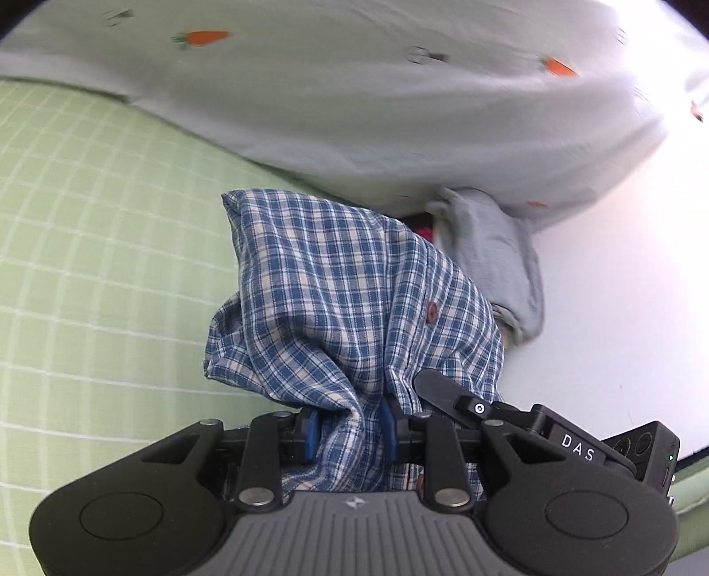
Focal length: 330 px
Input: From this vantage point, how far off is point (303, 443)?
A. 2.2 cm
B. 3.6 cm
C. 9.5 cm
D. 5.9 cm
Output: C
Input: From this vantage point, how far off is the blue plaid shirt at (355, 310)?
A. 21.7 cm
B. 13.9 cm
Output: B
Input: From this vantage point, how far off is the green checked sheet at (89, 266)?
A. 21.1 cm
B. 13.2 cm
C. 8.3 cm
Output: A
